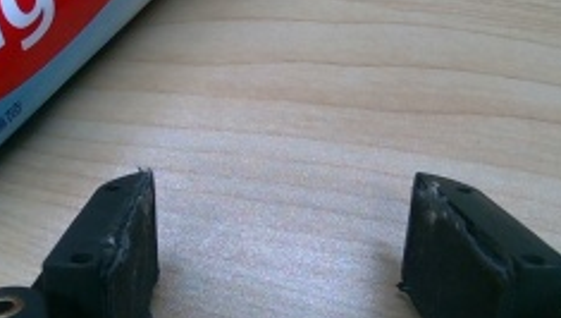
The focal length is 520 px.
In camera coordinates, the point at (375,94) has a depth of 13.6 cm.
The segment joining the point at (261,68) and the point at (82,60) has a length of 4.5 cm.
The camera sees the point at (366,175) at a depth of 12.2 cm.
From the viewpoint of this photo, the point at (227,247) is 11.0 cm away.
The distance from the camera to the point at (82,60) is 11.9 cm.
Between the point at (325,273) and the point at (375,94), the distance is 5.1 cm.
